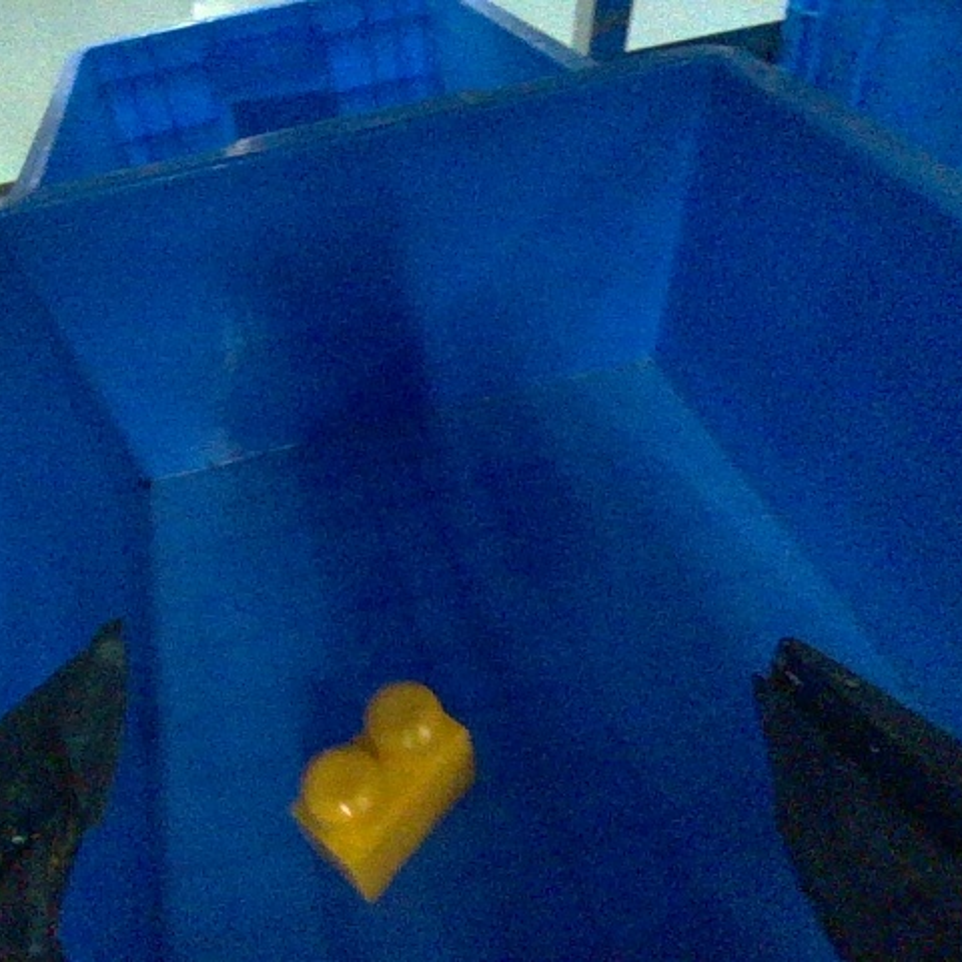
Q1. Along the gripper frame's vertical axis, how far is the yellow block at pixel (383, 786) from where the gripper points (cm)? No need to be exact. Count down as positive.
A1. 15

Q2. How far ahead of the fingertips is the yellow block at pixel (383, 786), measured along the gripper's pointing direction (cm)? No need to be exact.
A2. 11

